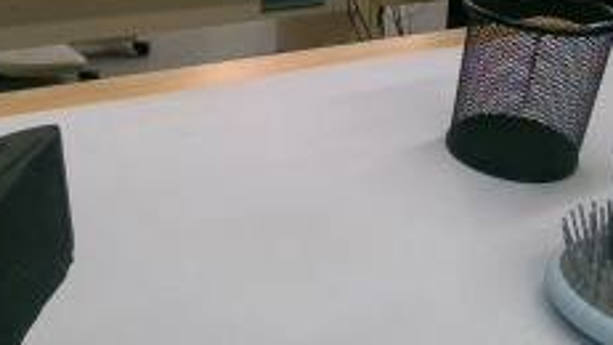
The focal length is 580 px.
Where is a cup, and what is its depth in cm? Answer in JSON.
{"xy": [534, 80], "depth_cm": 31.9}
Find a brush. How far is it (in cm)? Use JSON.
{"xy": [603, 293], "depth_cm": 23.8}
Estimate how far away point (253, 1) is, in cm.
163.0
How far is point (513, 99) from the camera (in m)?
0.328
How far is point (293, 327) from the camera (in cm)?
23.7
